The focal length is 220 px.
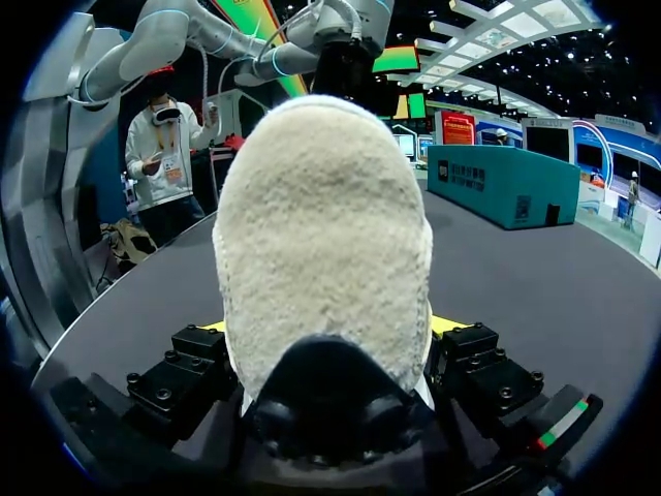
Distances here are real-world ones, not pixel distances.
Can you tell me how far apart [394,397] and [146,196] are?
1300mm

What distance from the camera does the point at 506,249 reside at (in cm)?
22.6

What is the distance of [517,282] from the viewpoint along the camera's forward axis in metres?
0.16

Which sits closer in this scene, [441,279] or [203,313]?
[203,313]

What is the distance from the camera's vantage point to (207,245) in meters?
0.32

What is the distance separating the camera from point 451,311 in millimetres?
147

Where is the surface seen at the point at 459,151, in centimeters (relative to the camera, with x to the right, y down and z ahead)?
(28.3, -19.6, 40.5)

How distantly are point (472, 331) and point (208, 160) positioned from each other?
2094mm

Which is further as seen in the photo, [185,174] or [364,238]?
[185,174]

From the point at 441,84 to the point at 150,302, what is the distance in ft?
28.00

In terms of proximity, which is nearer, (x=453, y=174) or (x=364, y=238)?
(x=364, y=238)

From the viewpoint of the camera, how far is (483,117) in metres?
5.43

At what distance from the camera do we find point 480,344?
0.06m

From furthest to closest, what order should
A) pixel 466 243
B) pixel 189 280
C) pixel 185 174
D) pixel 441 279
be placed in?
pixel 185 174 > pixel 466 243 > pixel 189 280 > pixel 441 279

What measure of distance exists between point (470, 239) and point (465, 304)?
0.512 feet

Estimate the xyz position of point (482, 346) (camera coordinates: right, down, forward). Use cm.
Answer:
(5.7, 4.1, 6.1)

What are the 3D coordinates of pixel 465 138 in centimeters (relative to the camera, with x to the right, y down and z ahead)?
(428.1, -321.6, 560.5)

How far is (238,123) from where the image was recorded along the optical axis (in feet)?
13.54

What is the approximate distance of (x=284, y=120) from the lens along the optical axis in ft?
0.18

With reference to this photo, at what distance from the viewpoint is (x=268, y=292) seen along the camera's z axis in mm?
54

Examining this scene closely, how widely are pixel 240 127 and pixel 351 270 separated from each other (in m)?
5.27

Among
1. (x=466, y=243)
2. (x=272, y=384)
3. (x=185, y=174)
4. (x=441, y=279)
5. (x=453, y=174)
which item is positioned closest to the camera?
(x=272, y=384)

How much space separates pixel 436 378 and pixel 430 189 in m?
0.61
